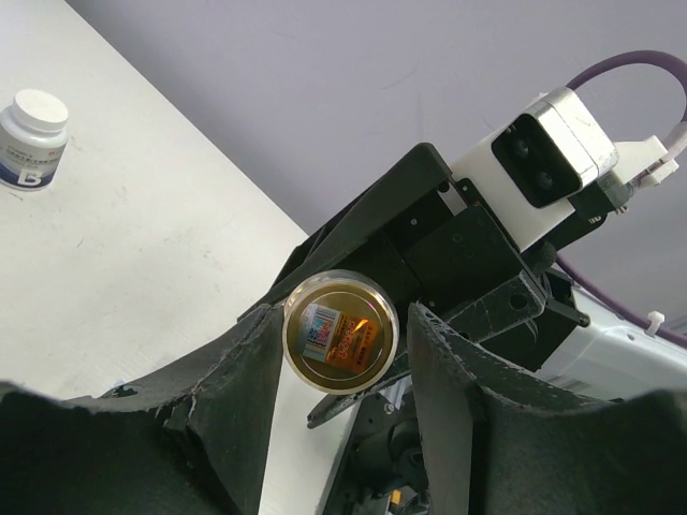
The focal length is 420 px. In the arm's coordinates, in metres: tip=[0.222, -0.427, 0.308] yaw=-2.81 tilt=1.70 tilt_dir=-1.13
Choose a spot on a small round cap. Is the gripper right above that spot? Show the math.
Small round cap: at (41, 112)
Going straight down, the gripper lands at: (344, 312)
Offset right in the picture ≈ -0.188 m
Offset up in the picture ≈ 0.247 m
Picture right, in the arm's axes = (cos(yaw), sin(yaw)) = (cos(-2.81), sin(-2.81)) = (-0.946, -0.326)
Picture up, in the arm's axes = (-sin(yaw), cos(yaw)) = (0.326, -0.946)
Move = offset right · picture right + offset up · picture up = -0.188 · (-0.946, -0.326) + 0.247 · (0.326, -0.946) = (0.258, -0.172) m
Target = tip + move = (0.222, -0.427) + (0.258, -0.172) = (0.480, -0.599) m
Distance to move = √(0.258² + (-0.172)²) = 0.310 m
Lined up (within 0.02 m)? 0.310 ≥ 0.02, so no
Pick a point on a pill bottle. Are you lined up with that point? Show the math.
Pill bottle: at (34, 136)
Going straight down, the gripper lands at: (344, 312)
Offset right in the picture ≈ -0.183 m
Offset up in the picture ≈ 0.236 m
Picture right, in the arm's axes = (cos(yaw), sin(yaw)) = (cos(-2.81), sin(-2.81)) = (-0.946, -0.326)
Picture up, in the arm's axes = (-sin(yaw), cos(yaw)) = (0.326, -0.946)
Move = offset right · picture right + offset up · picture up = -0.183 · (-0.946, -0.326) + 0.236 · (0.326, -0.946) = (0.250, -0.164) m
Target = tip + move = (0.222, -0.427) + (0.250, -0.164) = (0.472, -0.591) m
Distance to move = √(0.250² + (-0.164)²) = 0.299 m
Lined up (within 0.02 m)? 0.299 ≥ 0.02, so no
